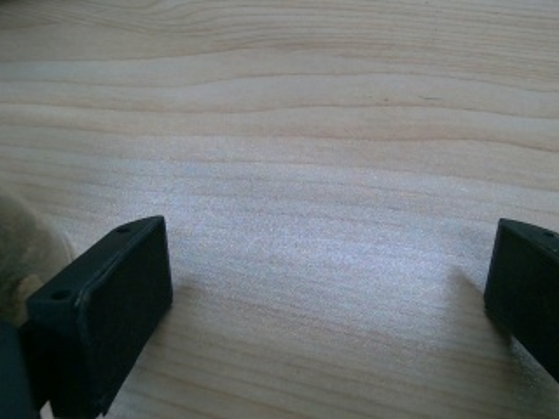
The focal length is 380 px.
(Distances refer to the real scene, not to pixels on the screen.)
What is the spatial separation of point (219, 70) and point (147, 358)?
101mm

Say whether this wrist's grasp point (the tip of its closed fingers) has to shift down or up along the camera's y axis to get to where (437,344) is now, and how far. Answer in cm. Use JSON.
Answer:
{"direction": "down", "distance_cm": 2.6}

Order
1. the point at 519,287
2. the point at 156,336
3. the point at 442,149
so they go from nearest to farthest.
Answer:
the point at 519,287, the point at 156,336, the point at 442,149

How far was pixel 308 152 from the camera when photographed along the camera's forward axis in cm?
12.4

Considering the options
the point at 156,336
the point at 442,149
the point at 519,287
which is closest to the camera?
the point at 519,287

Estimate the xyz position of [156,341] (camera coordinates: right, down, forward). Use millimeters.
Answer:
(-31, 34, 98)

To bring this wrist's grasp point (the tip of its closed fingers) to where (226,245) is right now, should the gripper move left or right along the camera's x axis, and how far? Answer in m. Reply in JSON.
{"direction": "left", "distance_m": 0.028}

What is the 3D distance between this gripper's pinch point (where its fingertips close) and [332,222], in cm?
0.5

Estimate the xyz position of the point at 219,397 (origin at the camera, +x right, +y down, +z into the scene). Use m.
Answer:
(-0.014, 0.045, 0.092)

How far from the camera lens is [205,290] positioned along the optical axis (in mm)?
104

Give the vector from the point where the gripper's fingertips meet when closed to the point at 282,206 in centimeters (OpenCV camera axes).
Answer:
(-1.2, -0.9, 0.3)

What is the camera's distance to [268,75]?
0.460 feet

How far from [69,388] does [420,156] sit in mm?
110

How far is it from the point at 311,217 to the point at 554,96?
0.101 metres

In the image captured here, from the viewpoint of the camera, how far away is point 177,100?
136 mm

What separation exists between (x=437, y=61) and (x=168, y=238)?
0.117 meters

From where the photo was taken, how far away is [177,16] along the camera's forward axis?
158 mm

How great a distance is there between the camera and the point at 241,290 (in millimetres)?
103

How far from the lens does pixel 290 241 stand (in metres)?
0.109

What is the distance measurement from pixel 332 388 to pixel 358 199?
5.3 centimetres

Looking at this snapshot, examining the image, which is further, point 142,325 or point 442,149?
point 442,149

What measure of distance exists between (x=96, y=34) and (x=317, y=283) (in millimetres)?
133

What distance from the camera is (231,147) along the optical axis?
0.412 feet

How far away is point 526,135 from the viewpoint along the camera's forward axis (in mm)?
124

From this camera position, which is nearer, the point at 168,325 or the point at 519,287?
the point at 519,287

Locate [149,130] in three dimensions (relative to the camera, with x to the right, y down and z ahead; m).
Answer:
(-0.044, -0.027, 0.130)

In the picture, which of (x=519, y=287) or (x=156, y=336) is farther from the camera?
(x=156, y=336)
